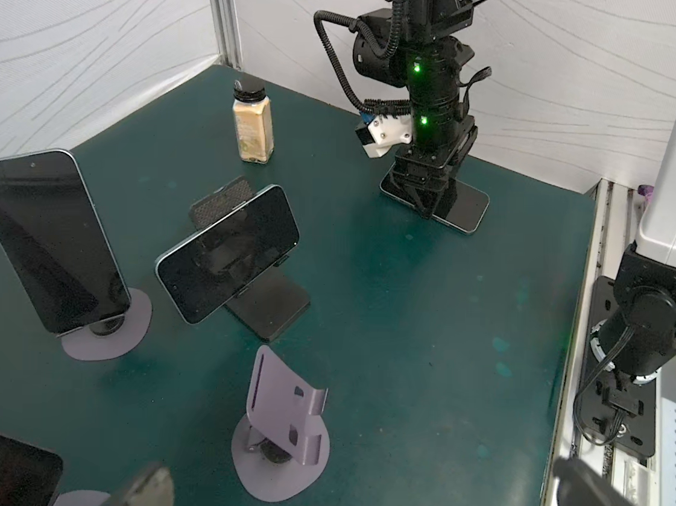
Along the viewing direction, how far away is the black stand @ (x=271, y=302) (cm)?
I'd say 45.0 centimetres.
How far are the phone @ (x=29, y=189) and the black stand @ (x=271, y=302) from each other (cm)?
Around 22.9 centimetres, point to point.
